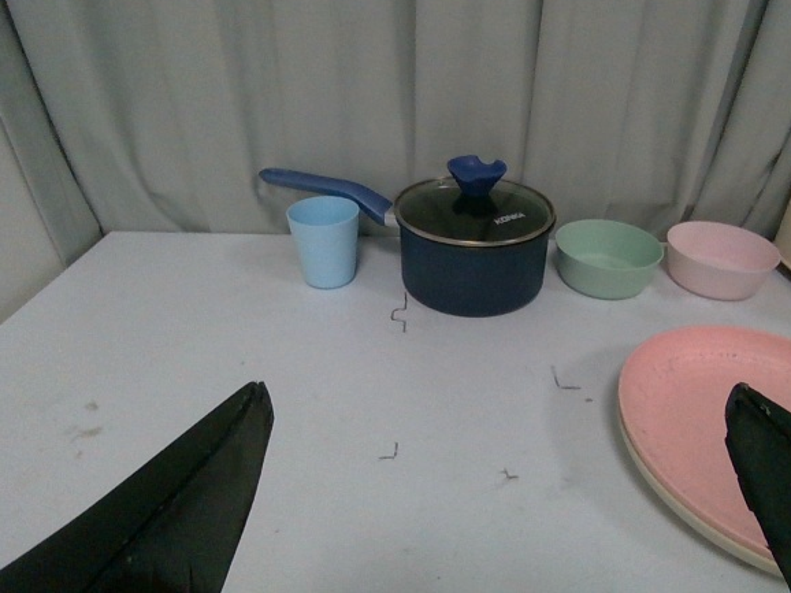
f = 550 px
end effector to the pink plate seen at (x=684, y=408) axial = 0.248 metres.
lateral and vertical fingertip move to the pink plate seen at (x=684, y=408) = 0.192 metres to the right, then 0.246 metres down.
